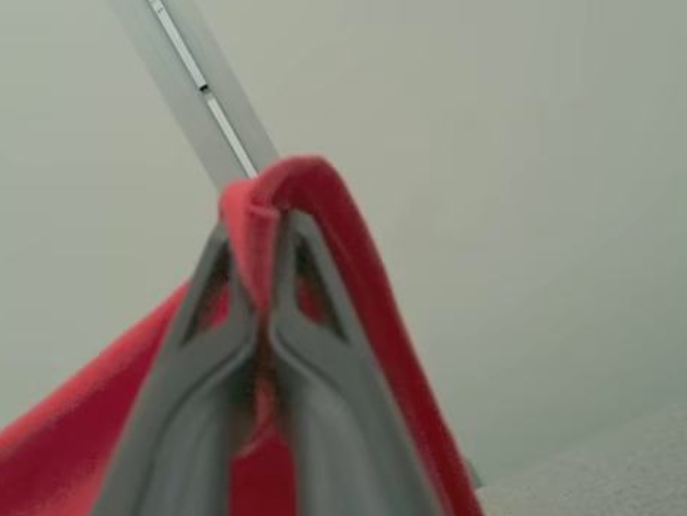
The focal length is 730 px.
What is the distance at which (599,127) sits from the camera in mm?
659

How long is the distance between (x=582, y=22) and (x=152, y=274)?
45.2 cm

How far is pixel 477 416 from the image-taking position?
75.9 centimetres

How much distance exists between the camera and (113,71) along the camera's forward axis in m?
0.644

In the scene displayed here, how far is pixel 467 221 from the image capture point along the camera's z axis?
696 mm

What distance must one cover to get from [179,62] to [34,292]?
28.3 cm

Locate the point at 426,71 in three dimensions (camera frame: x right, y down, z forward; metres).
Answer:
(0.073, -0.166, 0.652)

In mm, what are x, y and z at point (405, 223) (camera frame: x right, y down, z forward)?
(56, -32, 701)

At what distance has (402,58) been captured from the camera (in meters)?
0.648

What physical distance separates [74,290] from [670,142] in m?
0.569

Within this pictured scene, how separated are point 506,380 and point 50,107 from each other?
1.676 ft

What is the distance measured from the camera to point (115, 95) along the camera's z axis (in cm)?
65.2

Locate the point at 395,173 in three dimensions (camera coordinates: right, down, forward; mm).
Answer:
(47, -78, 685)

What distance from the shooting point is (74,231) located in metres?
0.698

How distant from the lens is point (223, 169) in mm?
676

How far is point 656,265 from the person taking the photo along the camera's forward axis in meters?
0.695

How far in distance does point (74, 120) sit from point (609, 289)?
20.49 inches

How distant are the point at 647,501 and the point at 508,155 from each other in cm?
30.9
